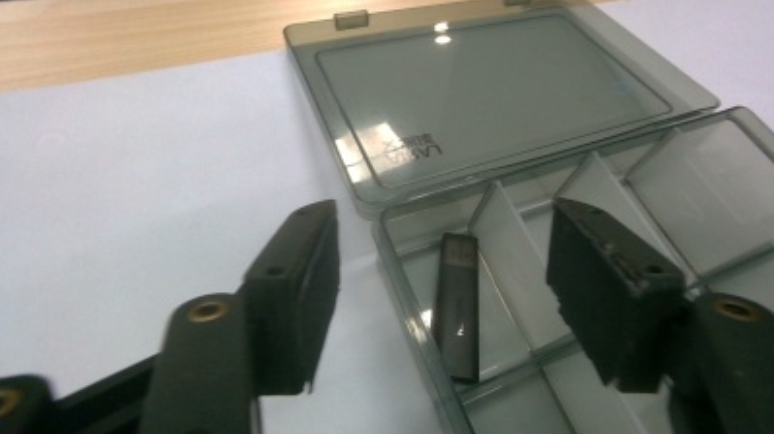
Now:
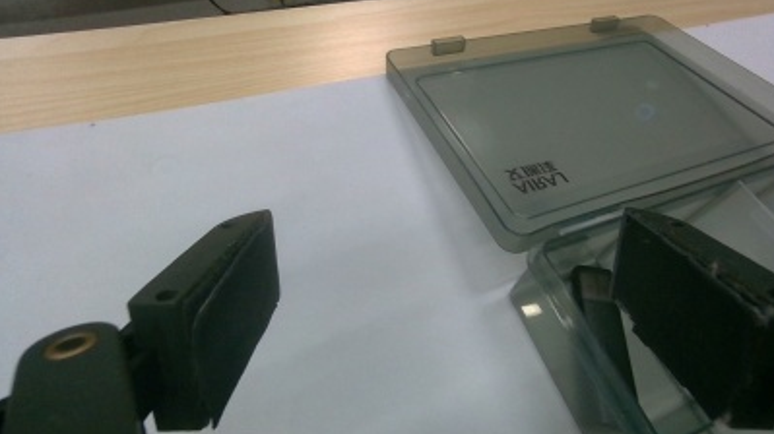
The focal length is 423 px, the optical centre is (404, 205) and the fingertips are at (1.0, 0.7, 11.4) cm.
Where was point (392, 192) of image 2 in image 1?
[274, 165]
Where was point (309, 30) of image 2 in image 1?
[224, 4]
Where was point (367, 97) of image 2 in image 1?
[266, 72]
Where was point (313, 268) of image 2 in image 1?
[189, 235]
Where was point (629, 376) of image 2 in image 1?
[476, 335]
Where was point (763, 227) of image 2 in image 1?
[612, 194]
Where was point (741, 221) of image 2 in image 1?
[600, 189]
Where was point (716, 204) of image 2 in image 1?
[581, 173]
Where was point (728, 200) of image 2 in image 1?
[589, 169]
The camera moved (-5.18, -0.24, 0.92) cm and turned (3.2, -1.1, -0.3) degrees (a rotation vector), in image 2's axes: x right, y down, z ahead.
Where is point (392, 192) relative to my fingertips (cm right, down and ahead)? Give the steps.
Match in image 1: (274, 165)
Lens distortion: small
Without the rotation = (274, 165) rotated by (-3.2, 1.1, 0.3) degrees = (283, 188)
Shift in x = 283 - 392 = -109 px
Pixels from centre = 283 - 404 = -121 px
Depth = (focal length · move right - pixels from centre · move ahead) / shift = (423 · (-5.18) - (-121) · 0.92) / (-109) = (-2191.14 - (-111.32)) / (-109) = -2079.82 / (-109) = 19.1 cm
Right of the camera = (x - centre x) · depth / focal length = (392 - 404) · 19.1 / 423 = -0.5 cm
Down from the camera = (y - centre y) · depth / focal length = (192 - 205) · 19.1 / 423 = -0.6 cm
Offset = (right, down, depth) - fingertips = (-0.5, -0.6, 19.1) - (1.0, 0.7, 11.4) = (-1.5, -1.3, 7.7) cm
Between the fingers? no
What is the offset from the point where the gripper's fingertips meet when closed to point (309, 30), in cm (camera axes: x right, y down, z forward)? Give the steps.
Match in image 1: (224, 4)
Lens distortion: small
Without the rotation = (224, 4) rotated by (-3.2, 1.1, 0.3) degrees = (239, 33)
Shift in x = 239 - 309 = -70 px
Pixels from centre = 239 - 404 = -165 px
Depth = (focal length · move right - pixels from centre · move ahead) / shift = (423 · (-5.18) - (-165) · 0.92) / (-70) = (-2191.14 - (-151.8)) / (-70) = -2039.34 / (-70) = 29.1 cm
Right of the camera ≈ -6.6 cm
Down from the camera ≈ -12.2 cm
Offset = (right, down, depth) - fingertips = (-6.6, -12.2, 29.1) - (1.0, 0.7, 11.4) = (-7.6, -12.9, 17.7) cm
Between the fingers? no
